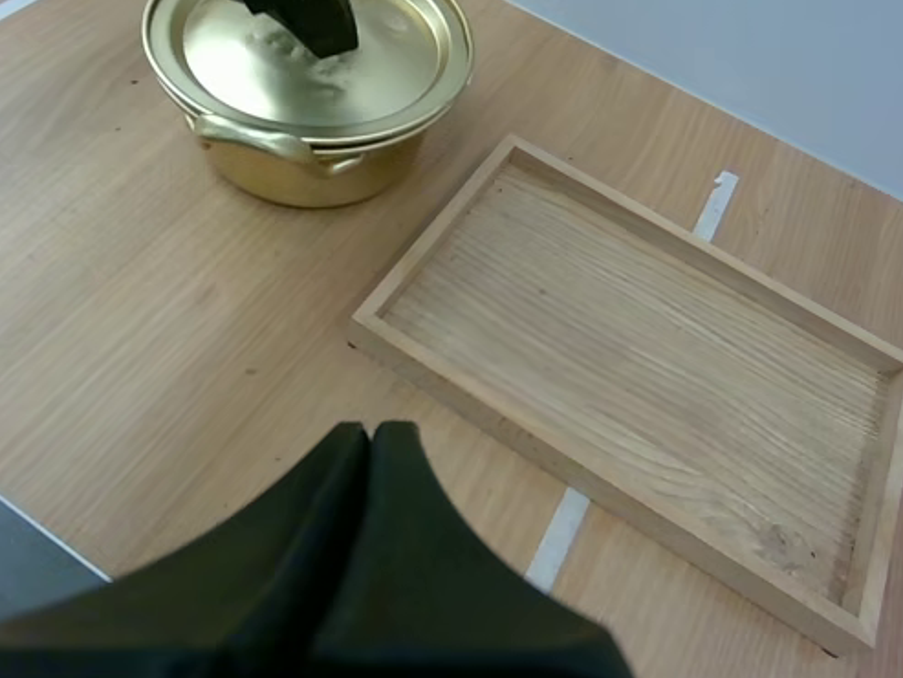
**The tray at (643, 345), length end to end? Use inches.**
10.4

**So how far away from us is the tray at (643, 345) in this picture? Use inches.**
14.8

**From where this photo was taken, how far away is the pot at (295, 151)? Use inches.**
12.4

